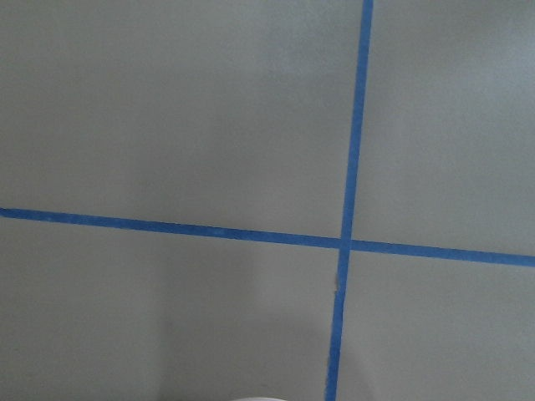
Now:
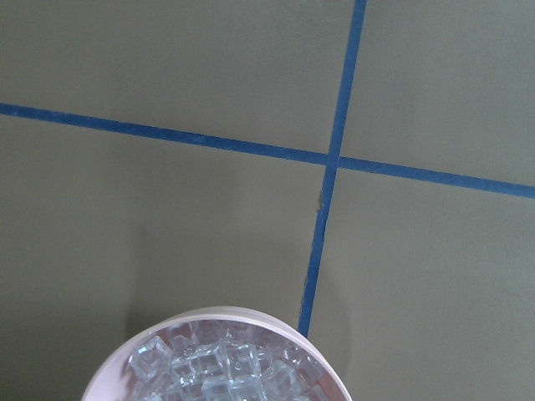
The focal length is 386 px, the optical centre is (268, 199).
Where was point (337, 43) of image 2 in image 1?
[340, 138]
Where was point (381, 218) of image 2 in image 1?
[396, 296]
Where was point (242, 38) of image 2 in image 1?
[253, 139]
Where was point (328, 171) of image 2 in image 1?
[341, 254]
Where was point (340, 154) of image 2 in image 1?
[352, 238]
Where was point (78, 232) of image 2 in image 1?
[108, 327]
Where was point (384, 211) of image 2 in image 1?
[399, 289]
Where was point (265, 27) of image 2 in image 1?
[273, 128]
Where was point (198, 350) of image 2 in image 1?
out of view
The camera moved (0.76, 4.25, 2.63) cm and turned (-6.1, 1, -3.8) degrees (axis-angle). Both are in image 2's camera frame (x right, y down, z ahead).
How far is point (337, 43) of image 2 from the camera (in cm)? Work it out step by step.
Match in image 1: (340, 138)
Lens distortion: small
With the camera's turn undone = (340, 138) rotated by (6.1, -1, 3.8) degrees = (340, 100)
Parallax in y = 100 - 43 = 57 px
Pixels from centre = 100 - 199 = -99 px
Depth = (focal length × move down - pixels from centre × move ahead) / parallax = (386 × 4.25 - (-99) × 2.63) / 57 = (1640.5 - (-260.37)) / 57 = 1900.87 / 57 = 33.3 cm
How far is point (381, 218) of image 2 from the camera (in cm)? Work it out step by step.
Match in image 1: (396, 296)
Lens distortion: small
With the camera's turn undone = (396, 296) rotated by (6.1, -1, 3.8) degrees = (381, 261)
Parallax in y = 261 - 218 = 43 px
Pixels from centre = 261 - 199 = 62 px
Depth = (focal length × move down - pixels from centre × move ahead) / parallax = (386 × 4.25 - 62 × 2.63) / 43 = (1640.5 - 163.06) / 43 = 1477.44 / 43 = 34.4 cm
